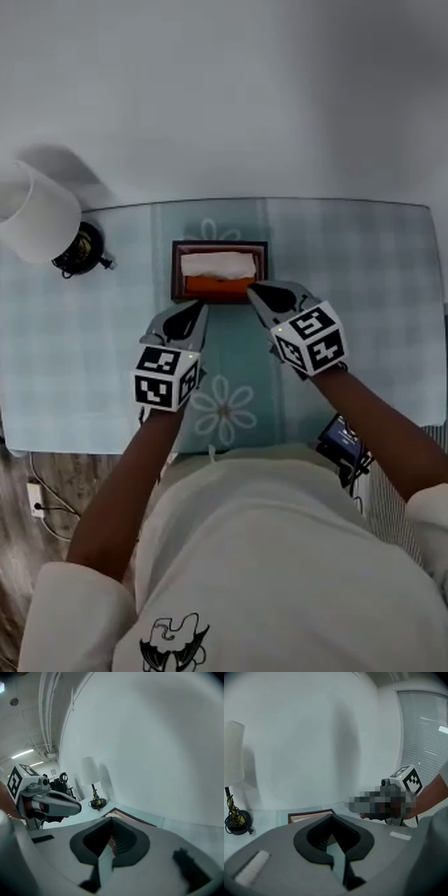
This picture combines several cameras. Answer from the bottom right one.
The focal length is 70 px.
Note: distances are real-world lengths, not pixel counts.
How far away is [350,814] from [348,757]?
427 mm

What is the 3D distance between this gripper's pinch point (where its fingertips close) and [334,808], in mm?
401

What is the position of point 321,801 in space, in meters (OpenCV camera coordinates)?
(-0.105, 0.125, 0.458)

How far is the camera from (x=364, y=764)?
630mm

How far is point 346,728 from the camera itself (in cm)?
36.9

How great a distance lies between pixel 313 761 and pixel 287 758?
130 mm

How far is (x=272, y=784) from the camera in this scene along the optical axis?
9.37 inches

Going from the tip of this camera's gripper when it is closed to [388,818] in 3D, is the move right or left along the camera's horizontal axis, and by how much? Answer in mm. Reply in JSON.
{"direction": "right", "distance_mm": 131}

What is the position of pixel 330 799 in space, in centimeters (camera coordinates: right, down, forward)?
(-4.2, 12.2, 50.8)

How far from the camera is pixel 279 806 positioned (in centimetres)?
28.7

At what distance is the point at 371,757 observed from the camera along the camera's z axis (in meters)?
0.638

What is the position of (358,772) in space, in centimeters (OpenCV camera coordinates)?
(21.0, -11.0, 60.8)

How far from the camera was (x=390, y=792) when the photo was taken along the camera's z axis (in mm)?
135

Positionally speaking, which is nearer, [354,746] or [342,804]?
[354,746]

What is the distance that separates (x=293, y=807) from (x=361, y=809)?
38.1cm

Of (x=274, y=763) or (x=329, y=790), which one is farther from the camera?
(x=329, y=790)

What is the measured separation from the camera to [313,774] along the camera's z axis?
0.357 meters

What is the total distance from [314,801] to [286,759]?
0.988 ft

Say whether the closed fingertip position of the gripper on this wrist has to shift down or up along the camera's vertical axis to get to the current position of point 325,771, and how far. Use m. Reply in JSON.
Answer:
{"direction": "up", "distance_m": 0.129}

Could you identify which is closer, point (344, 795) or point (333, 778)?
point (333, 778)

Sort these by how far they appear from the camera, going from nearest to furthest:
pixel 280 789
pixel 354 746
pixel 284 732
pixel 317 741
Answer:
pixel 284 732 < pixel 280 789 < pixel 317 741 < pixel 354 746

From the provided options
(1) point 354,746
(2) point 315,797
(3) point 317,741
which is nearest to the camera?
(3) point 317,741

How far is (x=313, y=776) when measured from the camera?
0.361 m

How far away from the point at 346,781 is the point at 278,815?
527 mm

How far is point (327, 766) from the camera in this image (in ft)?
1.285

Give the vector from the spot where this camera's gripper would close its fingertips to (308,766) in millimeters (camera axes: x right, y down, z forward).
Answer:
(-145, -144, 216)

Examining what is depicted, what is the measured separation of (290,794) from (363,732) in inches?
28.60
